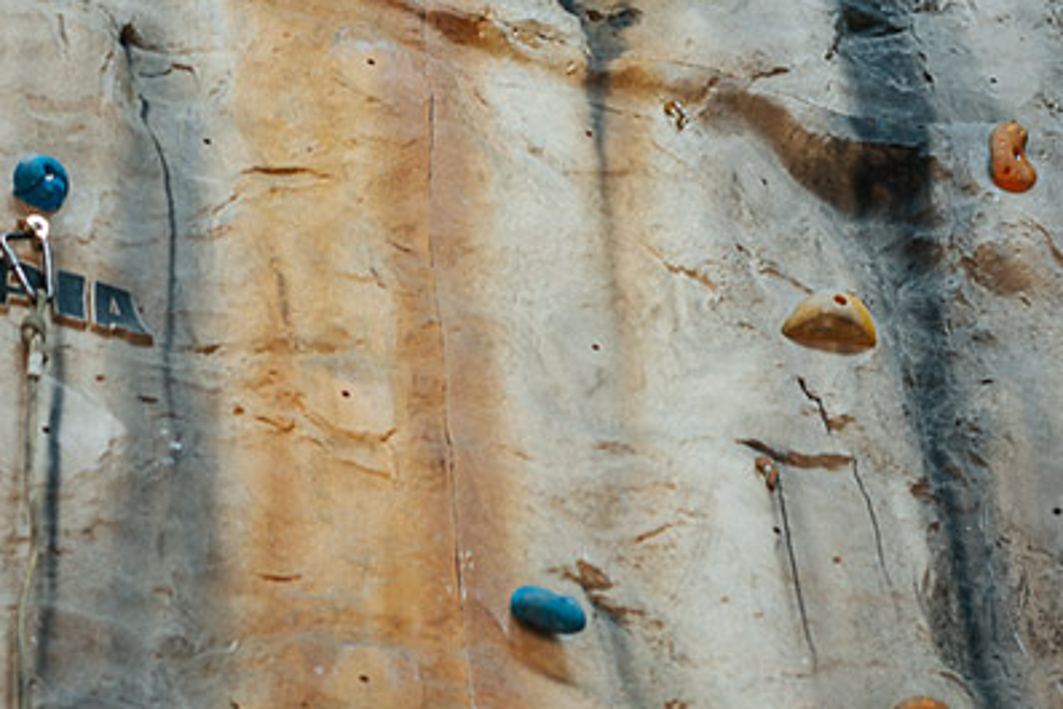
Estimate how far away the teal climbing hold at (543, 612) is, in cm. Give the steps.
Edges: (509, 604), (587, 623)
Actual size ≈ 10.6 cm
Size in pixels = √((587 - 509)² + (623 - 604)²) = 80 px
Focal length ≈ 2250 px
Depth = focal length × actual size / size in pixels = 2250 × 10.6 / 80 = 298.1 cm
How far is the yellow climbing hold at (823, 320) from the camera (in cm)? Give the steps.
Edges: (781, 330), (877, 331)
Actual size ≈ 15.0 cm
Size in pixels = √((877 - 781)² + (331 - 330)²) = 96 px
Depth = focal length × actual size / size in pixels = 2250 × 15.0 / 96 = 351.6 cm
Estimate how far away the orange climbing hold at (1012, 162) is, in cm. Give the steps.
Edges: (1001, 123), (1018, 195)
Actual size ≈ 12.8 cm
Size in pixels = √((1018 - 1001)² + (195 - 123)²) = 74 px
Depth = focal length × actual size / size in pixels = 2250 × 12.8 / 74 = 389.2 cm
